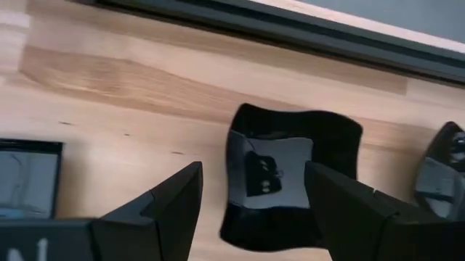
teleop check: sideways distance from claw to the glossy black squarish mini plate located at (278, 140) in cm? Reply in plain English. The side offset from the fingertips to the glossy black squarish mini plate located at (278, 140) works out to 2.1 centimetres right.
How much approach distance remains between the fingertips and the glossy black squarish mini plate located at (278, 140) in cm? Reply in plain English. Moving straight along its axis, the tool tip reaches the level of the glossy black squarish mini plate located at (278, 140) after 6.1 centimetres.
